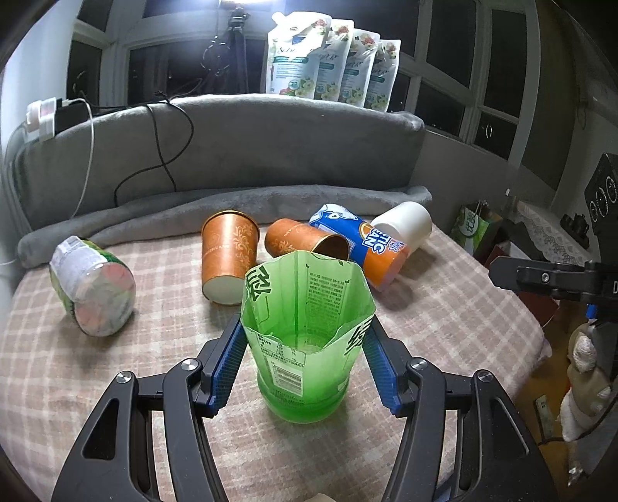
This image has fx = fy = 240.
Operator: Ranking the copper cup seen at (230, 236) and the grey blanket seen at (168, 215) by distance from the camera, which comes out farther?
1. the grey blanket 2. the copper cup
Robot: 1
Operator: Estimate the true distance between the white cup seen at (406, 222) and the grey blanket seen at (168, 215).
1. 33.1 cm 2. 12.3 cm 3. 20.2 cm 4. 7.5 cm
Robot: 1
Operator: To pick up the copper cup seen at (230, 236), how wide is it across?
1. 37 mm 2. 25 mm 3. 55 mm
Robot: 3
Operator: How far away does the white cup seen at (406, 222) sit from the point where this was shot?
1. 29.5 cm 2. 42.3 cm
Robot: 1
